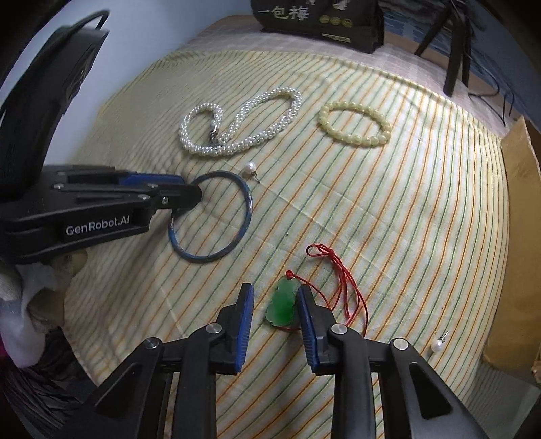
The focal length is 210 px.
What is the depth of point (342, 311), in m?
0.112
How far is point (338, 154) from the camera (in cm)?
14.3
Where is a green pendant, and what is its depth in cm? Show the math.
Pixel: (280, 310)
Edge pixels: (277, 326), (287, 279)
Apparent span = √((287 - 277)² + (326 - 279)²) = 48 px
Physical span ≈ 2.9 cm
Distance = focal length × physical span / apparent span = 210 × 2.9 / 48 = 12.7 cm
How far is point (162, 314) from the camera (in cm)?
13.1
